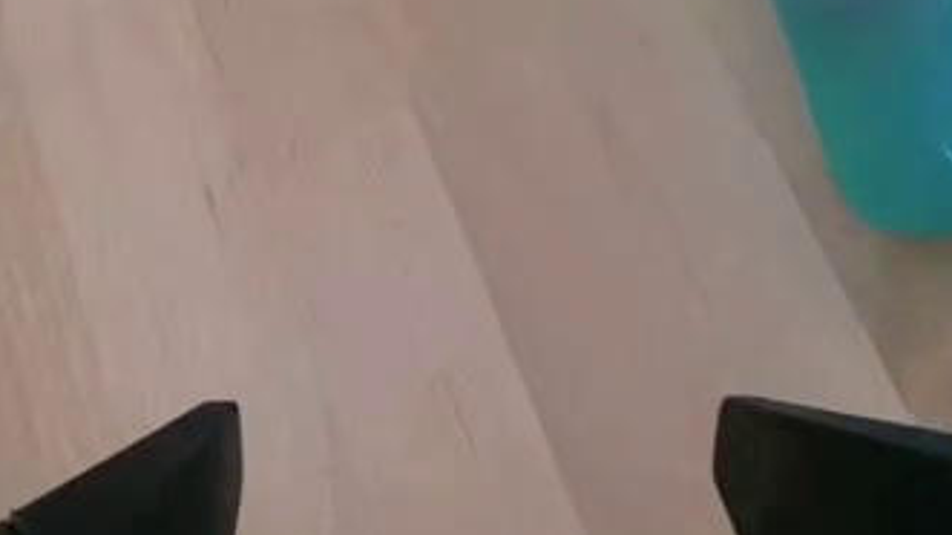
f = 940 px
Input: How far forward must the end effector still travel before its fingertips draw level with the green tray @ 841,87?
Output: Looks like 157 millimeters.
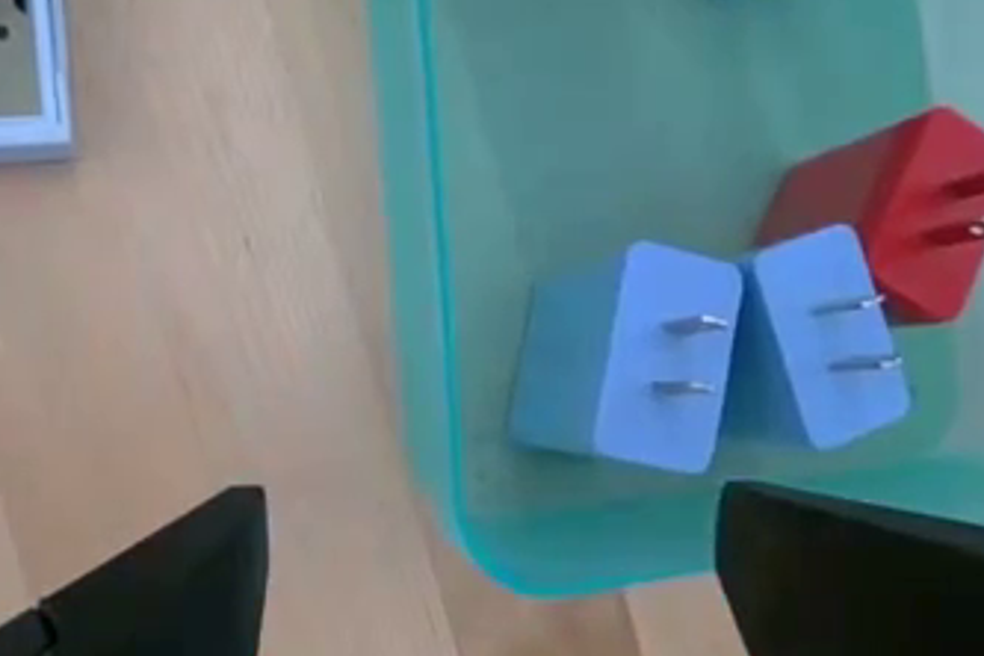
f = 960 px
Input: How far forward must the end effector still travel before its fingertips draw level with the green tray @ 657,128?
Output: Looks like 175 millimeters.
